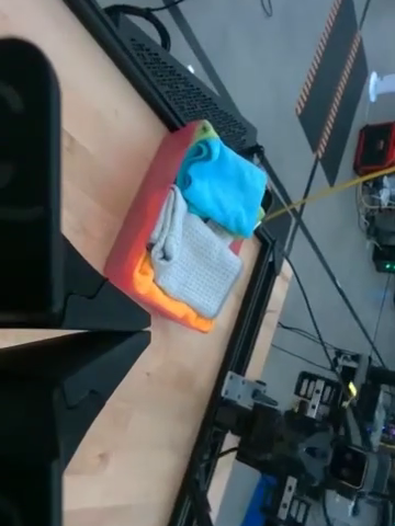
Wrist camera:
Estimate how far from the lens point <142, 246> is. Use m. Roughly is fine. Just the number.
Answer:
0.43
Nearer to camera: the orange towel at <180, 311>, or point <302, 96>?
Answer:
orange towel at <180, 311>
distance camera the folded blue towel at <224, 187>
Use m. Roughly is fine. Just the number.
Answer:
0.51
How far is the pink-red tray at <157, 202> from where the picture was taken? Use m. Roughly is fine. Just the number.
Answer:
0.46
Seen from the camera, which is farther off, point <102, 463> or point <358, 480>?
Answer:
point <102, 463>
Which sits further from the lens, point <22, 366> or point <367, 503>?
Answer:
point <367, 503>
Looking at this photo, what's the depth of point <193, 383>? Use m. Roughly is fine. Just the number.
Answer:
0.63
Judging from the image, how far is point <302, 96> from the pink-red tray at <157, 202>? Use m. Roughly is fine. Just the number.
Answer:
2.68
